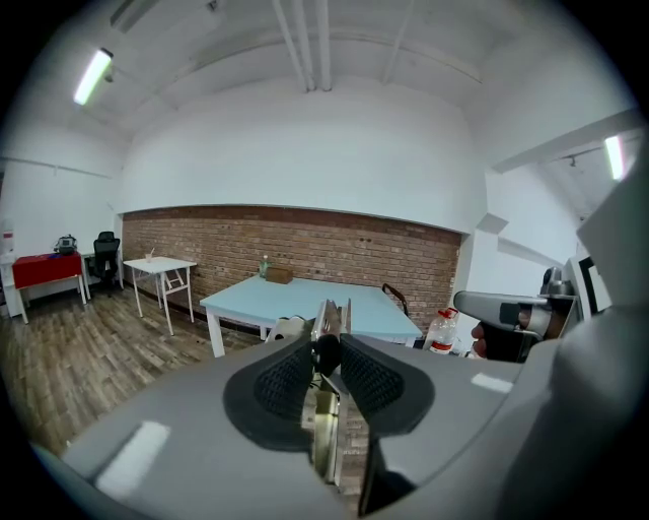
table in frame:
YES.
point (x=310, y=133) camera depth:
45.9 inches.
